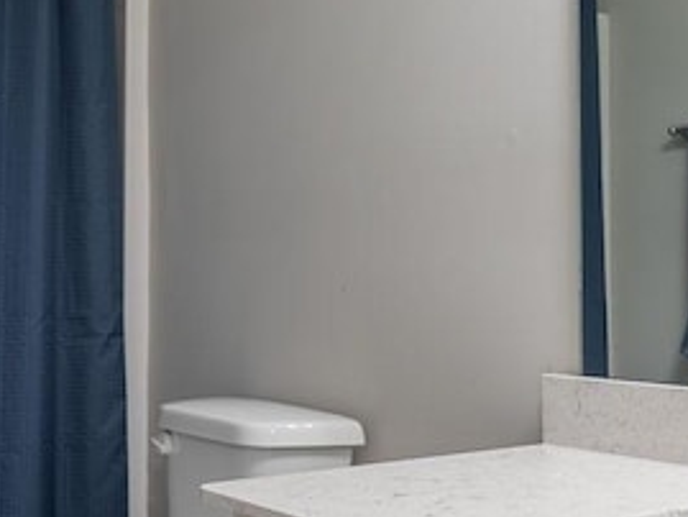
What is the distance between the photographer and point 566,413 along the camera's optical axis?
1.61 metres

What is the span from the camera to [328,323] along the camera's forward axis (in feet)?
6.74

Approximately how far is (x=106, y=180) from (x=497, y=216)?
1079 mm

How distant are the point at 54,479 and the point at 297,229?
808 millimetres

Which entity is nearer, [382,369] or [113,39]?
[382,369]

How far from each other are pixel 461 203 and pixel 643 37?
363 mm

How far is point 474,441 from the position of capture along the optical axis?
5.83 feet

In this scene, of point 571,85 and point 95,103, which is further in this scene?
point 95,103

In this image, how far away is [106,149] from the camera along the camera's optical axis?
100.0 inches

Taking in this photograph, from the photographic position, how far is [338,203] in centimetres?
203

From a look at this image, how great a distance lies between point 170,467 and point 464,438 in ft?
1.97

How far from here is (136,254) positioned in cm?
259

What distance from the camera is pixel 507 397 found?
1719 millimetres

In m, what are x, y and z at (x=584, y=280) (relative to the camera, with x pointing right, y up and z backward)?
(0.32, -0.03, -1.63)

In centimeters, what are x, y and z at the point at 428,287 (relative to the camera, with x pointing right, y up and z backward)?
(13, -4, -185)

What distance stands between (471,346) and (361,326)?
260 millimetres

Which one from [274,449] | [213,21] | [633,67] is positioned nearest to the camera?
[633,67]

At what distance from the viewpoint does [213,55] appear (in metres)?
2.37

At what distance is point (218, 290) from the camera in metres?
2.37

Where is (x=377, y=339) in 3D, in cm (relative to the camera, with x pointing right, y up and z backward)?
(5, -13, -195)

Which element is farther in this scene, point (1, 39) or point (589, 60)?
point (1, 39)

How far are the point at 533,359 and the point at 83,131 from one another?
48.1 inches

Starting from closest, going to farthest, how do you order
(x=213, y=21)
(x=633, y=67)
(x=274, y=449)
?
(x=633, y=67) → (x=274, y=449) → (x=213, y=21)
